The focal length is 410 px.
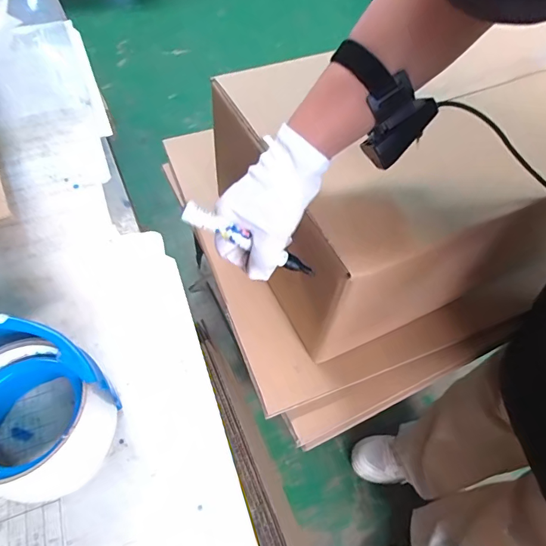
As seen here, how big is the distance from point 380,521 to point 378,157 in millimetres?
873

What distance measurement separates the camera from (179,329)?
0.319 m

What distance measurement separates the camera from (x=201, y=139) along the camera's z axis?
30.19 inches

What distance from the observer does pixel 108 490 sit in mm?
258

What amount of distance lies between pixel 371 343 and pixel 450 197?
217mm

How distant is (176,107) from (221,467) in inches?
68.47

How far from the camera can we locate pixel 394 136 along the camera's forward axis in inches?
14.67

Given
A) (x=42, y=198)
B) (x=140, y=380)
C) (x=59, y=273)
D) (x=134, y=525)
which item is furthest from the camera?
(x=42, y=198)

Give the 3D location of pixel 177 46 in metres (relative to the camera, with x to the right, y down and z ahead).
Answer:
(-0.480, -1.143, 2.089)

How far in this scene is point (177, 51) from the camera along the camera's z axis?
6.776ft

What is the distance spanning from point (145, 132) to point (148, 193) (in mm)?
332

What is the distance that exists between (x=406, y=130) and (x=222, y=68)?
2114 mm

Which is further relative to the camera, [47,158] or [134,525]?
[47,158]

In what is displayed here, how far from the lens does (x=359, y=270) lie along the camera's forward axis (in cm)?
36.2

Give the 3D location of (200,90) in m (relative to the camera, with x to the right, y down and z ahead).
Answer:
(-0.319, -0.805, 1.823)

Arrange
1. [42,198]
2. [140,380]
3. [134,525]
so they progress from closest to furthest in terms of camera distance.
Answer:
1. [134,525]
2. [140,380]
3. [42,198]

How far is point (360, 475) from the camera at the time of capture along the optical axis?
966 millimetres

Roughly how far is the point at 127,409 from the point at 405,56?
337 millimetres

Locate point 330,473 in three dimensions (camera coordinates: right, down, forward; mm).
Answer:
(137, 477, 984)

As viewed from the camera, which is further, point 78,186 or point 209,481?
point 78,186

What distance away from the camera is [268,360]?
0.525 m

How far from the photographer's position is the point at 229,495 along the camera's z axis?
0.259 metres
